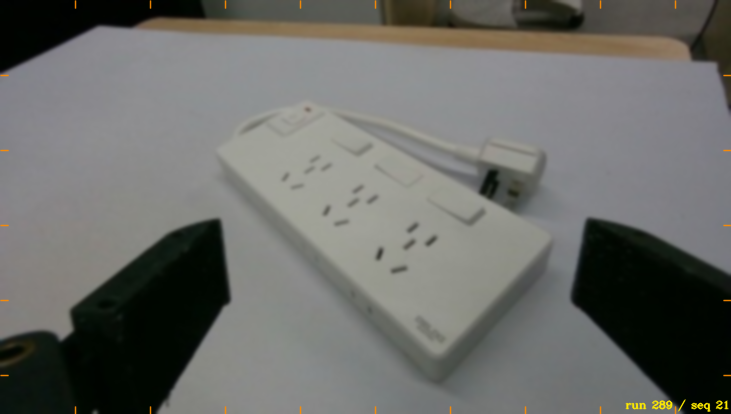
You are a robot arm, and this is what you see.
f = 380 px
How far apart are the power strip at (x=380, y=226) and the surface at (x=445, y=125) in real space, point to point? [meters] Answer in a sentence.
Measured point to point, the power strip at (x=380, y=226) and the surface at (x=445, y=125) are 0.136 meters apart.
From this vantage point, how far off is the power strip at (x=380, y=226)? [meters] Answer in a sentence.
Measured from the camera, the power strip at (x=380, y=226) is 0.198 meters away.
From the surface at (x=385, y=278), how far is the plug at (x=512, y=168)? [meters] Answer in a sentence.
The distance of the surface at (x=385, y=278) from the plug at (x=512, y=168) is about 0.097 meters.
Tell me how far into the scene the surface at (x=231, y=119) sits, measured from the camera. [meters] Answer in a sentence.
Along the camera's viewing axis, the surface at (x=231, y=119) is 0.346 meters out.
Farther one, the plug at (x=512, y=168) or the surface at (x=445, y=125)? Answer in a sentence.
Out of the plug at (x=512, y=168) and the surface at (x=445, y=125), the one further from the camera is the surface at (x=445, y=125).
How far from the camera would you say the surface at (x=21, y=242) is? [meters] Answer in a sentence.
Judging by eye, the surface at (x=21, y=242) is 0.265 meters from the camera.
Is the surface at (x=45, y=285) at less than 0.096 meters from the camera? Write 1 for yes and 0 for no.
0
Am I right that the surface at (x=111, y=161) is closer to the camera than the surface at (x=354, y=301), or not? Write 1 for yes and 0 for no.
0
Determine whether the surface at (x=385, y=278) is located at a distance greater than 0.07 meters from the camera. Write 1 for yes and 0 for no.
1
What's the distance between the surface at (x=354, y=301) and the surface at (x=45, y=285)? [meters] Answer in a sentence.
The actual distance between the surface at (x=354, y=301) and the surface at (x=45, y=285) is close to 0.199 meters.
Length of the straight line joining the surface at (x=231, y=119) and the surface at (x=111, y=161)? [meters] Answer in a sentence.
The surface at (x=231, y=119) and the surface at (x=111, y=161) sit about 0.108 meters from each other.
